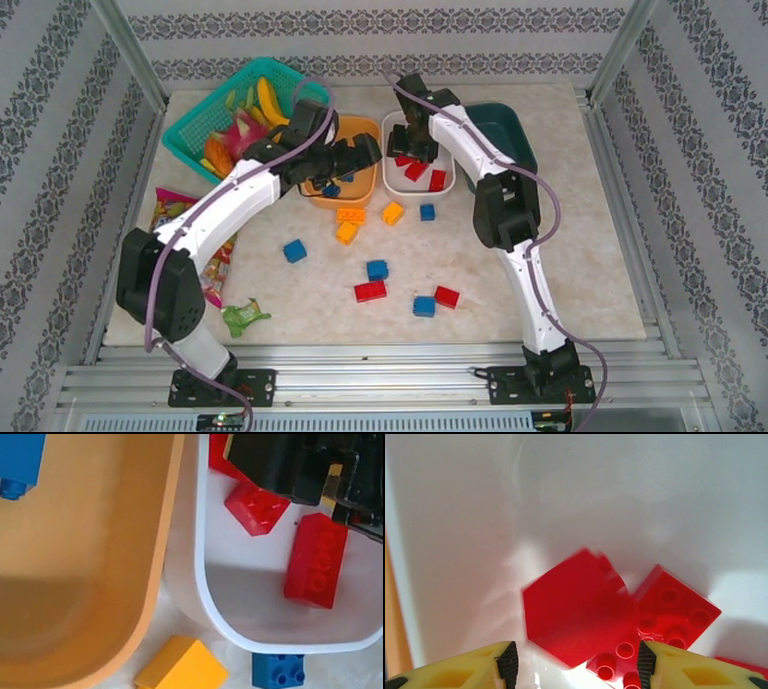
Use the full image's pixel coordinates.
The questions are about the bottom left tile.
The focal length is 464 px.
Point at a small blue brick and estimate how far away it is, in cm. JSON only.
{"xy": [277, 670], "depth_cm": 31.3}
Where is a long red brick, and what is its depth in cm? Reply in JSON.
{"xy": [316, 560], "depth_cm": 33.2}
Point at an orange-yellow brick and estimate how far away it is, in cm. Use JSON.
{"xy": [181, 680], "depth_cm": 25.9}
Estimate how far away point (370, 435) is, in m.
0.18
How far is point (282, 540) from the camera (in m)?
0.34
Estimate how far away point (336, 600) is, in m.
0.35
